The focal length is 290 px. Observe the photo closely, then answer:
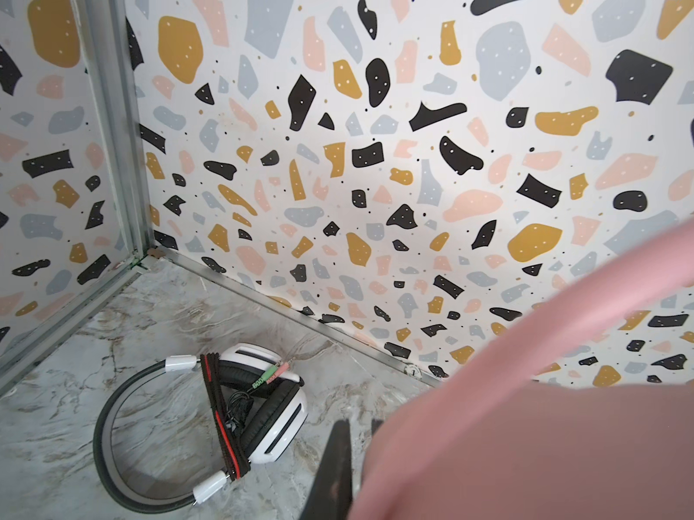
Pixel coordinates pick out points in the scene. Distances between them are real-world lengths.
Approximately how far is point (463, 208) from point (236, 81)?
0.322 metres

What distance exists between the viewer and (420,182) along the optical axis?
0.385 meters

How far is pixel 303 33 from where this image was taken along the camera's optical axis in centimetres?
32.5

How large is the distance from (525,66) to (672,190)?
0.220 meters

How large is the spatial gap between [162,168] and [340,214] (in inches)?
11.24

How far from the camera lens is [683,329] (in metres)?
0.402

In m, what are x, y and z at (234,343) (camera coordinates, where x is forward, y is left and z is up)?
(0.495, 0.187, -0.132)

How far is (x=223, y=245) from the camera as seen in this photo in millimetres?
548

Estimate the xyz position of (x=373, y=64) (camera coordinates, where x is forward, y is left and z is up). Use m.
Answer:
(0.325, -0.029, 0.197)

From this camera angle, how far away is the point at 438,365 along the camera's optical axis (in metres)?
0.594

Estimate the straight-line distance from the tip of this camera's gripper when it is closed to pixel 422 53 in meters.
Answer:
0.341

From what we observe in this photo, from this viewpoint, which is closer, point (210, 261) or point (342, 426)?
point (342, 426)

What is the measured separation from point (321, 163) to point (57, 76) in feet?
0.984

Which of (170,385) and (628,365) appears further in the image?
(628,365)

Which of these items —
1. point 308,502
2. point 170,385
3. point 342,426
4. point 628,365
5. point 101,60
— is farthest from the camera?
point 628,365

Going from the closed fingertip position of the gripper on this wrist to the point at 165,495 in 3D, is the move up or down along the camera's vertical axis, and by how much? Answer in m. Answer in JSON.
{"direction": "down", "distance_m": 0.206}

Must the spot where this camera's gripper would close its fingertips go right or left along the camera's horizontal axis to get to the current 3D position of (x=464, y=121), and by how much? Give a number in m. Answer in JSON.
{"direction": "right", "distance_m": 0.129}

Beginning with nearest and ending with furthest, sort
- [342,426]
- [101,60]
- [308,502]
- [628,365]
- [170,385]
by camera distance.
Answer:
[308,502] → [342,426] → [101,60] → [170,385] → [628,365]

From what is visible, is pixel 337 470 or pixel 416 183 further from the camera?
pixel 416 183

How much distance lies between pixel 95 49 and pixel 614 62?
21.67 inches

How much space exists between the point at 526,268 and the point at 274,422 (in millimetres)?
397

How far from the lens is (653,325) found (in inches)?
16.20

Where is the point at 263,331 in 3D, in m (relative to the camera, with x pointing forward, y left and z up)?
(0.526, 0.149, -0.120)

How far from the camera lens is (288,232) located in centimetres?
49.2

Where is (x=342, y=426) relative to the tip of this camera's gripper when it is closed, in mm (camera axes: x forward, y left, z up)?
(-3, 6, 7)

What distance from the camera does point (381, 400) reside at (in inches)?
20.35

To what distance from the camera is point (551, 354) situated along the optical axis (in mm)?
102
